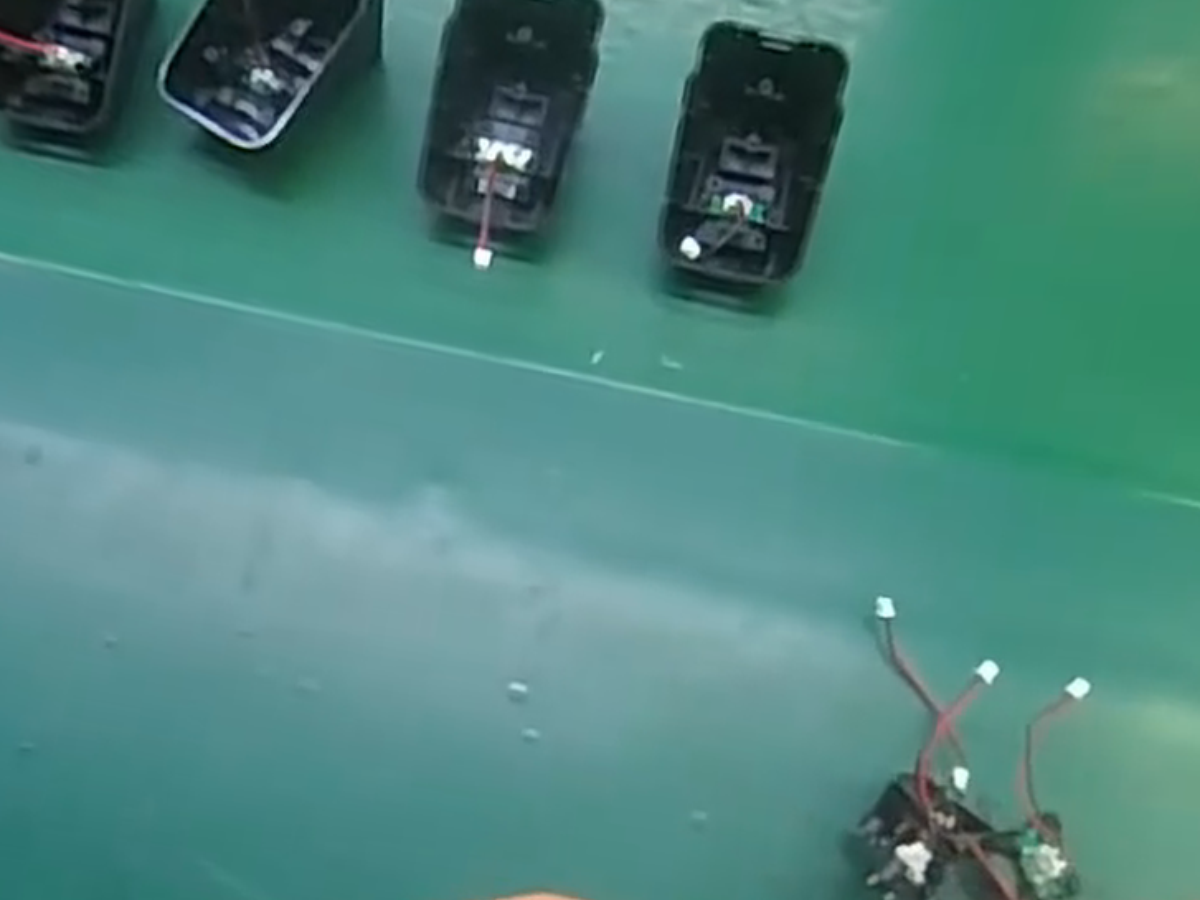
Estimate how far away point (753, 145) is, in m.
0.366
